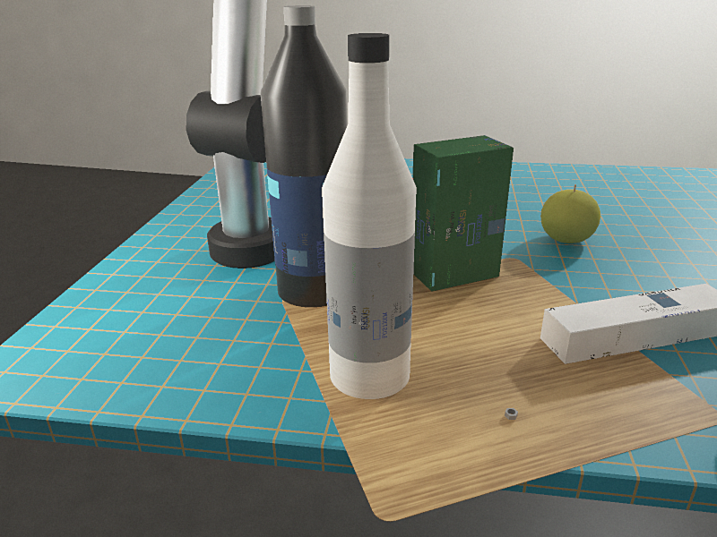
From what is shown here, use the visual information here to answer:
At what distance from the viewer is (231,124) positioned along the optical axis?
675 millimetres

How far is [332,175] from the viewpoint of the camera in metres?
0.46

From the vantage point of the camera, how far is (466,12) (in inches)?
105.16

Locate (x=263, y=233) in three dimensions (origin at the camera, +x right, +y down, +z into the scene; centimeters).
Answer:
(-12.5, -4.6, 76.6)

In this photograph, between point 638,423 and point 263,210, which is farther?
point 263,210

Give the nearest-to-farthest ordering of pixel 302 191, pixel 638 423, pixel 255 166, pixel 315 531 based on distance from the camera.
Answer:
1. pixel 638 423
2. pixel 302 191
3. pixel 255 166
4. pixel 315 531

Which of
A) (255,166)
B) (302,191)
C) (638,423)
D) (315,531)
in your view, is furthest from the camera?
(315,531)

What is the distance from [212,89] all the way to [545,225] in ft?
1.53

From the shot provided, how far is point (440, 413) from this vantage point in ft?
1.66

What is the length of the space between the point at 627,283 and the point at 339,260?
1.367 ft

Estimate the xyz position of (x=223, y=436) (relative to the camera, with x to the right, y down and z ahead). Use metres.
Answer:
(-0.112, 0.140, 0.488)

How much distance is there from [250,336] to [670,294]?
0.44 m

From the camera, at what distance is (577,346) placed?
1.836ft

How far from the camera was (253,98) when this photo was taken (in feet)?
2.23

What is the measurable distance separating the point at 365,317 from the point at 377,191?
0.356 feet

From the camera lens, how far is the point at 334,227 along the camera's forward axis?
46.0cm

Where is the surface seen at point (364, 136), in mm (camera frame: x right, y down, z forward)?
(4, -98, 435)

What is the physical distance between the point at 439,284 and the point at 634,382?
237 mm

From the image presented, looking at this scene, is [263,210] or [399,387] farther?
[263,210]

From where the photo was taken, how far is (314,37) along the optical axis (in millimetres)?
566

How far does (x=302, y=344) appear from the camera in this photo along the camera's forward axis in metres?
0.60

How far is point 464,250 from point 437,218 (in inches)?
2.36

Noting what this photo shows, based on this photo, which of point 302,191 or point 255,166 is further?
point 255,166
